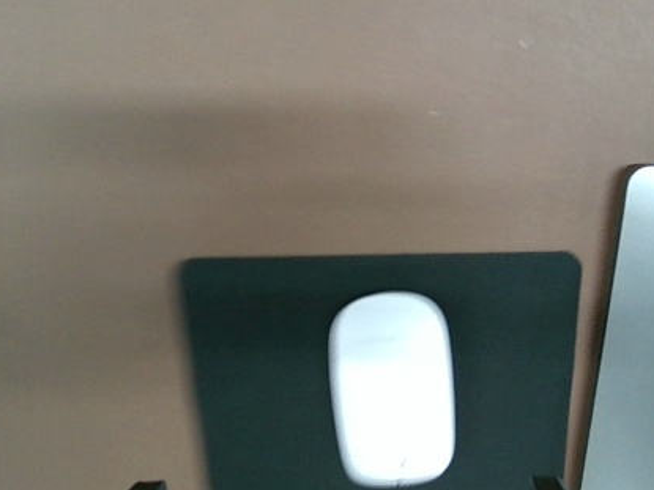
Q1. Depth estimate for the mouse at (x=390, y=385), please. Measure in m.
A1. 0.312 m.

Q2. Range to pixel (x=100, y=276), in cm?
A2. 32.0 cm.

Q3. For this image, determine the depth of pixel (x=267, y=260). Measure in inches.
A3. 12.2 in.

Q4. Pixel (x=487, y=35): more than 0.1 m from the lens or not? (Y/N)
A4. Y.

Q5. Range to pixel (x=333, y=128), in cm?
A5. 28.6 cm.

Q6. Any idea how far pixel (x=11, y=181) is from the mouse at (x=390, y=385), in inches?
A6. 8.2 in.

